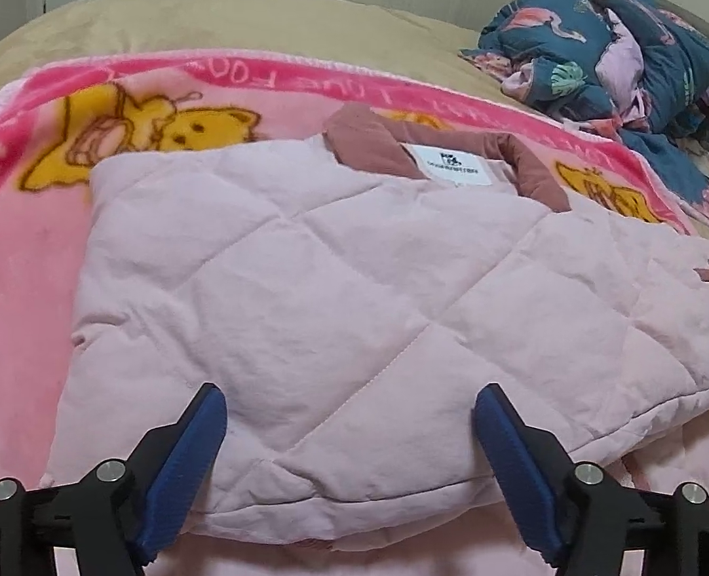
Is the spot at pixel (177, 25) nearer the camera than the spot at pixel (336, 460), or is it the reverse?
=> spot at pixel (336, 460)
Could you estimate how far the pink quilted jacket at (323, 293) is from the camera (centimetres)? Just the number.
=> 14.4
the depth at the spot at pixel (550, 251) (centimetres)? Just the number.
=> 18.3
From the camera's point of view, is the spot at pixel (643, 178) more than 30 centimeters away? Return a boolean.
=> true
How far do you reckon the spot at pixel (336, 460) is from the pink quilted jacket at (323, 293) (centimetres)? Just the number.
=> 6.0
